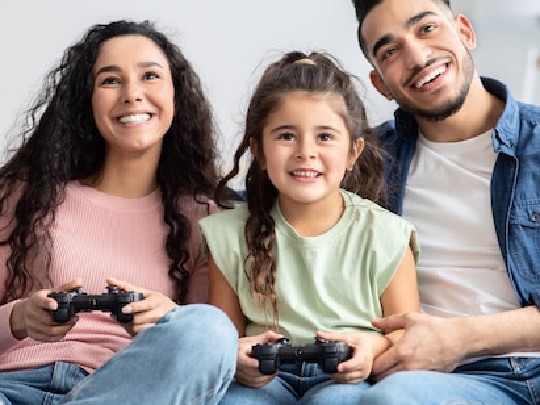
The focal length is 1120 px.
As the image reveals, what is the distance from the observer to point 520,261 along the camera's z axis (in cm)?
189

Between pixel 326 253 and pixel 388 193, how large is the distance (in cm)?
20

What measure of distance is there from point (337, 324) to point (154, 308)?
30cm

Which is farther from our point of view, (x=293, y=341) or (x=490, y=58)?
(x=490, y=58)

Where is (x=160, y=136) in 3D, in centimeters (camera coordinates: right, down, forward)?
(-21, -13, 212)

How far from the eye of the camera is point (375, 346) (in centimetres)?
175

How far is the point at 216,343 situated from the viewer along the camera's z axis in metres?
1.64

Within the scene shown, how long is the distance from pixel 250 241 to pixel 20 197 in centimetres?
48

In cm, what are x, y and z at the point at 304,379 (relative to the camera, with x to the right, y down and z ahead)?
(6, 29, 183)

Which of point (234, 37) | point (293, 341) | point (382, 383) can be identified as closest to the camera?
point (382, 383)

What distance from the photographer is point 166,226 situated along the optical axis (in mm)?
2095

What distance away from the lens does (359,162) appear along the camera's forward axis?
6.66 feet

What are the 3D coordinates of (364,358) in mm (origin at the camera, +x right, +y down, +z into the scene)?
(144, 238, 1706)

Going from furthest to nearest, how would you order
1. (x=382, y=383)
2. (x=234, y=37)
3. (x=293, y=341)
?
(x=234, y=37)
(x=293, y=341)
(x=382, y=383)

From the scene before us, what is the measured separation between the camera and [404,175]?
204 cm

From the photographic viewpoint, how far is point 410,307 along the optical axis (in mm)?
1857

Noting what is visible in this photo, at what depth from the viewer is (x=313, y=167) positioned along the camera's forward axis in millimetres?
1871

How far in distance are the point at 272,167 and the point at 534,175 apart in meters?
0.45

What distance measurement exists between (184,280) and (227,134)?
2036 millimetres

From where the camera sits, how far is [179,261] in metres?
2.04

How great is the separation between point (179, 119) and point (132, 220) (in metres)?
0.24

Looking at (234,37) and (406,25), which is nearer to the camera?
(406,25)
